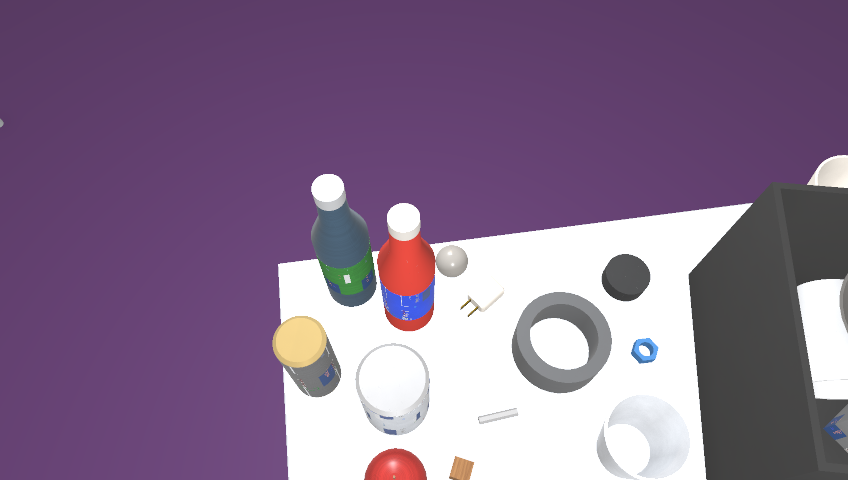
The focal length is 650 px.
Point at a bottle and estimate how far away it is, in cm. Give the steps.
Location: (342, 244)
Edges: (314, 249), (367, 231)
Apparent size = sqrt((367 - 314)^2 + (249 - 231)^2) = 56 px
Actual size ≈ 5.7 cm
Depth = focal length * actual size / apparent size = 650 * 5.7 / 56 = 66.2 cm
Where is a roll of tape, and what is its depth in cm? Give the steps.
Location: (574, 315)
Edges: (539, 387), (583, 298)
Apparent size = sqrt((583 - 539)^2 + (387 - 298)^2) = 99 px
Actual size ≈ 11.3 cm
Depth = focal length * actual size / apparent size = 650 * 11.3 / 99 = 74.2 cm
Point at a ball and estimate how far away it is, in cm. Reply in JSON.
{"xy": [451, 261], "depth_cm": 78.1}
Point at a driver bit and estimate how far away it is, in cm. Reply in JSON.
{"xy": [498, 416], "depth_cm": 73.0}
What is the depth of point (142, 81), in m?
2.04
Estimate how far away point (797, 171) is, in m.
1.89
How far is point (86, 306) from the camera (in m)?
1.71
